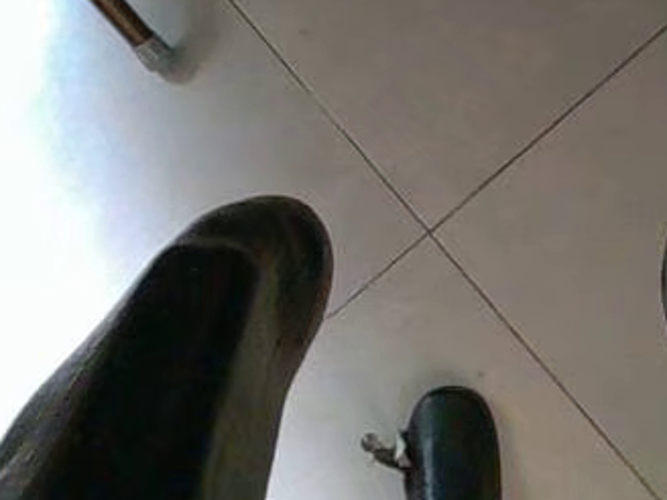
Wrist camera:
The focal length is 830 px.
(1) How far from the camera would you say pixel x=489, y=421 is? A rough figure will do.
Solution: 0.62 m
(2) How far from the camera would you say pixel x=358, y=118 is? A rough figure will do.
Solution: 0.67 m
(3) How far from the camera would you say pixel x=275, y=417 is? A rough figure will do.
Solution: 0.09 m
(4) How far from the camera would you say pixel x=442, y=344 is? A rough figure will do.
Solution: 0.64 m
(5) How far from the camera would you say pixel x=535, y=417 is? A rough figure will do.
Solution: 0.62 m
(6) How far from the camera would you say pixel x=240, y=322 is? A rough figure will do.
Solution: 0.07 m
